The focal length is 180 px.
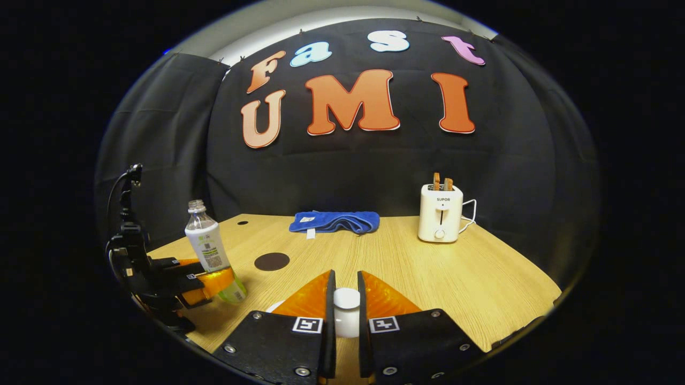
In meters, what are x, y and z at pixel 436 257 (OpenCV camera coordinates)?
(0.235, 0.175, 0.362)

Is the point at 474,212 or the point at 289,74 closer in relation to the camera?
the point at 474,212

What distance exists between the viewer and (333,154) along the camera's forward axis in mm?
685

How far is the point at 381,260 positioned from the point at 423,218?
188 mm

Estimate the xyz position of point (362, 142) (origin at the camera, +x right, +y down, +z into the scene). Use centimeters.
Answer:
(7.4, -24.2, 63.8)

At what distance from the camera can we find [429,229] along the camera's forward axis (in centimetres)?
44.2

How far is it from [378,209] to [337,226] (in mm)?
196

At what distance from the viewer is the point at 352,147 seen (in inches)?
25.82

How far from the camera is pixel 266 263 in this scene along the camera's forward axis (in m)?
0.39

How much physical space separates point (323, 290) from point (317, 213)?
68.0cm

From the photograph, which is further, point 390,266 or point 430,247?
point 430,247

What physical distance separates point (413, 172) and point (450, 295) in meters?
0.52

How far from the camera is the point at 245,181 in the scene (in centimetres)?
83.3

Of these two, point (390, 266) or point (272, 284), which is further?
point (390, 266)

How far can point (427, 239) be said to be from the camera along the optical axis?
0.45 m

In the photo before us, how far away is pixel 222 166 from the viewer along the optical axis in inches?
33.55

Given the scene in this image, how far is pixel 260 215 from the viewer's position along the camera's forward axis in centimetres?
85.7
